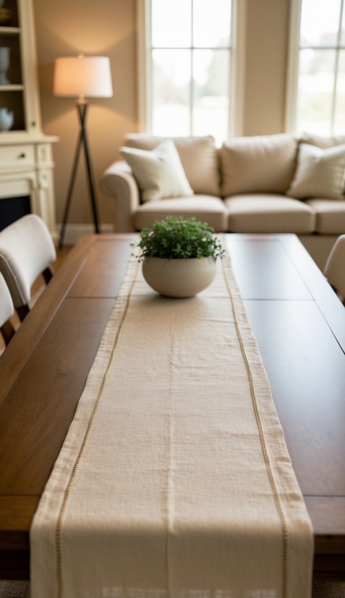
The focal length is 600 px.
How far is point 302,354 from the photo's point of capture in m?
1.38

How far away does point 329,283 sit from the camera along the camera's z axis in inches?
81.6

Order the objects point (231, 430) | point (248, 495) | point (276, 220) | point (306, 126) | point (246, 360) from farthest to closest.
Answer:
point (306, 126) → point (276, 220) → point (246, 360) → point (231, 430) → point (248, 495)

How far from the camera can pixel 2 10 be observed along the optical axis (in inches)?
175

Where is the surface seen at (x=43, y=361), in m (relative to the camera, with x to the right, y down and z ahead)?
(-0.29, 0.14, 1.35)

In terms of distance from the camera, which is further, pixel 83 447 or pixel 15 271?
pixel 15 271

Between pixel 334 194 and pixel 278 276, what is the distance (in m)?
2.71

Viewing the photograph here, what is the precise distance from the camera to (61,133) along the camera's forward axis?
525 centimetres

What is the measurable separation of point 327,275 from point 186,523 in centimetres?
150

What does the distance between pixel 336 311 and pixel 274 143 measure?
3377 millimetres

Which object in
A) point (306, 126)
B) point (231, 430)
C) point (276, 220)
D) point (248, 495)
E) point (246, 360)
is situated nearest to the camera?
point (248, 495)

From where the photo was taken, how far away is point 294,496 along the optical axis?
2.87ft

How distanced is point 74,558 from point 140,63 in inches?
193

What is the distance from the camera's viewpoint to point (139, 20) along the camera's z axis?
5.01 m

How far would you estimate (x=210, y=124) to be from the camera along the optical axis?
17.5 ft

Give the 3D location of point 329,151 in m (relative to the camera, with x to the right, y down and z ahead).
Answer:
(1.18, -1.11, 4.51)

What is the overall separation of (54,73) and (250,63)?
1655mm

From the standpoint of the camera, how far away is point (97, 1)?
497 cm

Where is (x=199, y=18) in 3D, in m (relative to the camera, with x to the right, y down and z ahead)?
(0.23, -2.40, 5.12)

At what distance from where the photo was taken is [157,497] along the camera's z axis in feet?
2.87

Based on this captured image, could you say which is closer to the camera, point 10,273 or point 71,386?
point 71,386

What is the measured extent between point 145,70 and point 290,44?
1.24m
